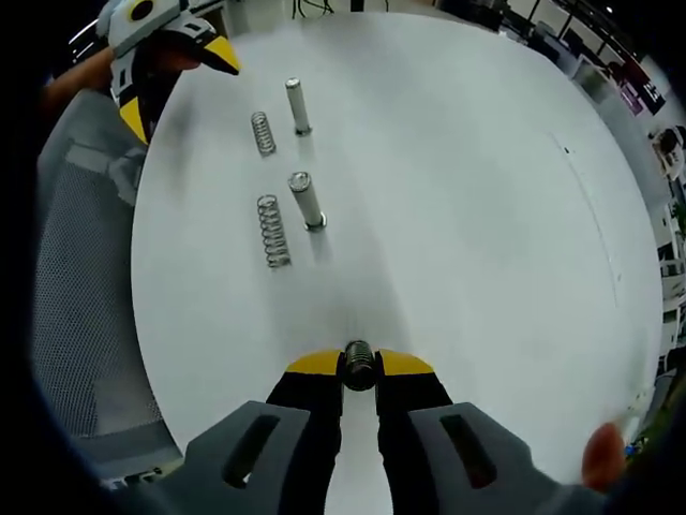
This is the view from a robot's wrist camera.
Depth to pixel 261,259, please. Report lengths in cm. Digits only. 15.5
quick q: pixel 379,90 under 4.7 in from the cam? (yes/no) No.
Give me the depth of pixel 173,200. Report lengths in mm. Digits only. 168
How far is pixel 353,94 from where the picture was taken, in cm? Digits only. 20.1
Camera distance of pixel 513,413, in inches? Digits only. 4.8
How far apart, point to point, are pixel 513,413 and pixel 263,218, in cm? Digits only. 26.9
